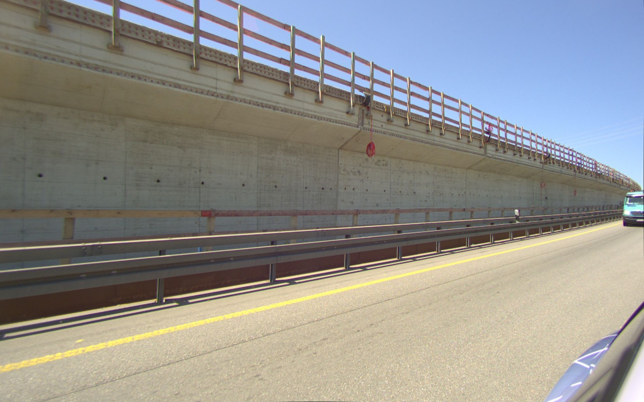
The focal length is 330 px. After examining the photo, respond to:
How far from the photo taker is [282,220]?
10576mm

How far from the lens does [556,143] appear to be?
85.4ft

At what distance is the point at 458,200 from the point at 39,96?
17.4m

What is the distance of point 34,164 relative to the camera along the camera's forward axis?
6.69 metres

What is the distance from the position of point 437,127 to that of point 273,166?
818 centimetres

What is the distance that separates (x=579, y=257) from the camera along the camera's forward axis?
8.98 meters

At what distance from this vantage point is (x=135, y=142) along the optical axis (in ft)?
25.9

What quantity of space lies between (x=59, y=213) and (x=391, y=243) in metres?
6.69

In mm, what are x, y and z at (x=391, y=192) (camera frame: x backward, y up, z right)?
(-14150, 197, 3131)

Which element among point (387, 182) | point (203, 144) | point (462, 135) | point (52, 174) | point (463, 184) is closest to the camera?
point (52, 174)

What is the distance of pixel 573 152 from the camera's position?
28900mm

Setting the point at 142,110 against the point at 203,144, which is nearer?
the point at 142,110

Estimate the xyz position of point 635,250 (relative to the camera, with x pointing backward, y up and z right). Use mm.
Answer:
(-10453, -1597, 9978)

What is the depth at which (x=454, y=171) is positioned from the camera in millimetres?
17768

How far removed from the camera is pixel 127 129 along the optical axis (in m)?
7.78

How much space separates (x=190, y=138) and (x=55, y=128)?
9.11 feet

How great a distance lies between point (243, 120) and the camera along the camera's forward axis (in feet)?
30.2

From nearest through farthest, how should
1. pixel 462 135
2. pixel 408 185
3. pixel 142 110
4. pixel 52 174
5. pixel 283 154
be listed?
pixel 52 174
pixel 142 110
pixel 283 154
pixel 408 185
pixel 462 135

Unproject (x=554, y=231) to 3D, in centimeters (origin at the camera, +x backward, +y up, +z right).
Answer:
(-1735, -172, 1233)

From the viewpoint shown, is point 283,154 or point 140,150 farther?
point 283,154

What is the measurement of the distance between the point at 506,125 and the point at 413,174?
8661 mm

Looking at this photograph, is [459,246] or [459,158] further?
[459,158]

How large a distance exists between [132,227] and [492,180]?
2015cm
